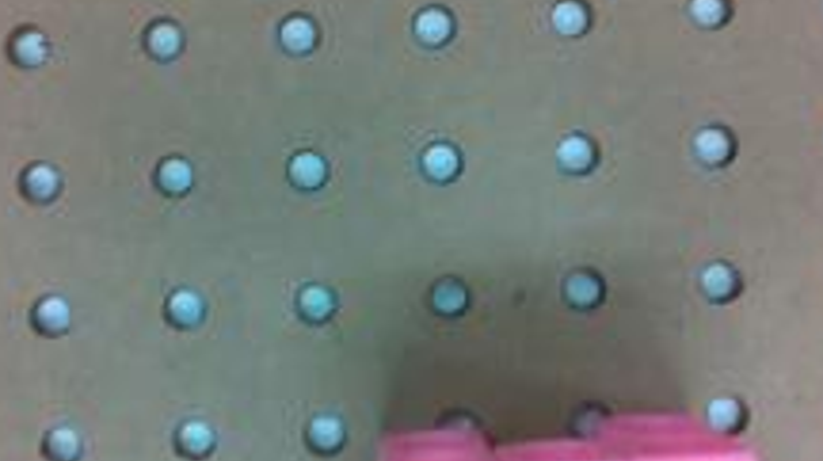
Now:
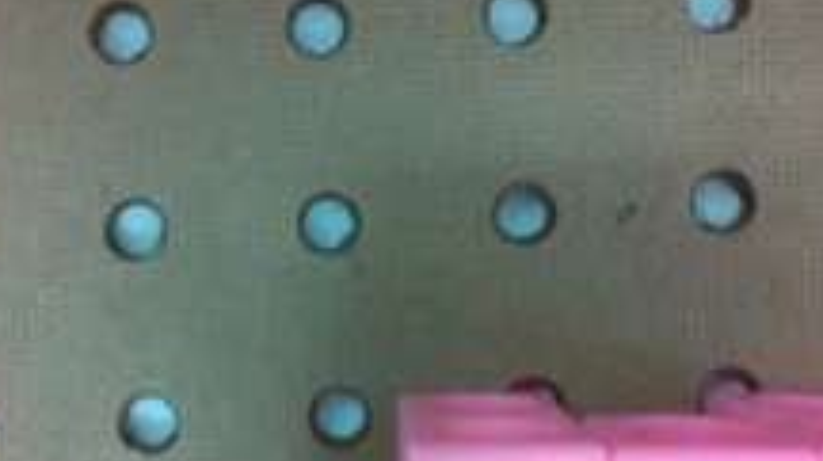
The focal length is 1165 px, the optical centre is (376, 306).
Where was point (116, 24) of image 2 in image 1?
[169, 169]
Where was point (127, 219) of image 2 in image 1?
[177, 300]
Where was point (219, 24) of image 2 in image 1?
[240, 170]
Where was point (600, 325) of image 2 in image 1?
[501, 373]
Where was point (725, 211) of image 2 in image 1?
[587, 294]
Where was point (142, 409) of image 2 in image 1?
[189, 430]
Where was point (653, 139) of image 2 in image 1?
[536, 247]
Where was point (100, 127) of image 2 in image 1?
[160, 240]
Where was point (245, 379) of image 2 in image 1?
[260, 410]
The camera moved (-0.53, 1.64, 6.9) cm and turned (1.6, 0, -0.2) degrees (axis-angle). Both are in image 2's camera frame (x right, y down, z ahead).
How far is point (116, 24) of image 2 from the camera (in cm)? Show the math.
In image 1: (169, 169)
Lens distortion: small
Corrected for the turn = (169, 169) rotated by (-1.6, 0, 0.2) degrees = (170, 201)
Shift in y = 201 - 24 = 177 px
Pixels from centre = 201 - 306 = -105 px
Depth = (focal length * move down - pixels from centre * move ahead) / shift = (1165 * 1.64 - (-105) * 6.9) / 177 = (1910.6 - (-724.5)) / 177 = 2635.1 / 177 = 14.9 cm
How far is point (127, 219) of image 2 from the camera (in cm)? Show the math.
In image 1: (177, 300)
Lens distortion: small
Corrected for the turn = (177, 300) rotated by (-1.6, 0, 0.2) degrees = (177, 332)
Shift in y = 332 - 219 = 113 px
Pixels from centre = 332 - 306 = 26 px
Depth = (focal length * move down - pixels from centre * move ahead) / shift = (1165 * 1.64 - 26 * 6.9) / 113 = (1910.6 - 179.4) / 113 = 1731.2 / 113 = 15.3 cm
